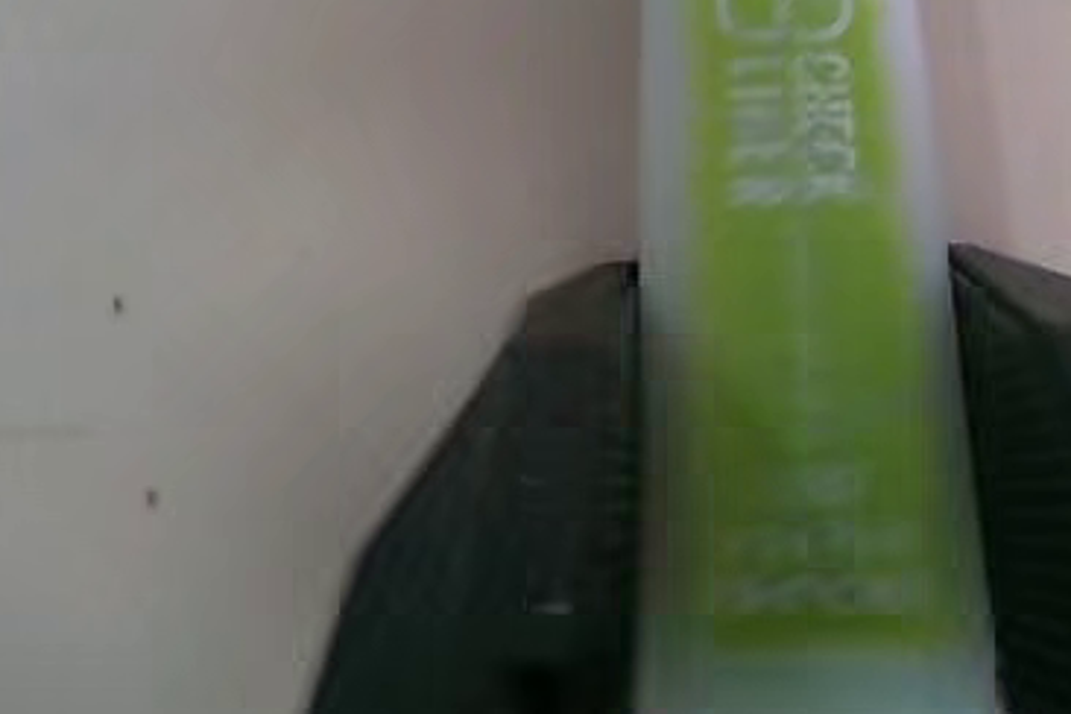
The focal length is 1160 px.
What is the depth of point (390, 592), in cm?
6.3
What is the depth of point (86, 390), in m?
0.103
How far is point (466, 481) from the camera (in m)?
0.067
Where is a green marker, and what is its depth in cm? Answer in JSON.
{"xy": [814, 633], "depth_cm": 7.8}
